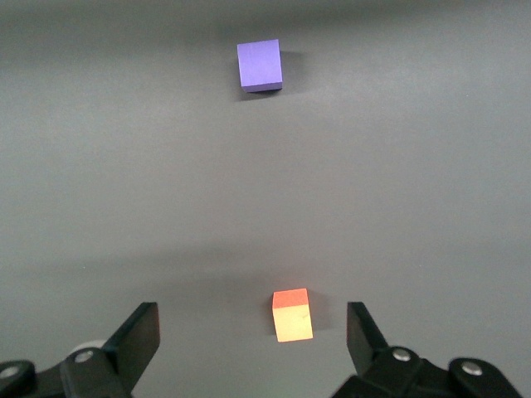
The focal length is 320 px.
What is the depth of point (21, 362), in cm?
10.8
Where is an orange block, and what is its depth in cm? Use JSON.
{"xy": [292, 318], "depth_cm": 53.4}
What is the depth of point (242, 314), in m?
0.60
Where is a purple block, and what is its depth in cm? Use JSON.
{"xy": [259, 57], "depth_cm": 46.3}
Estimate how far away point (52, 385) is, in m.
0.10
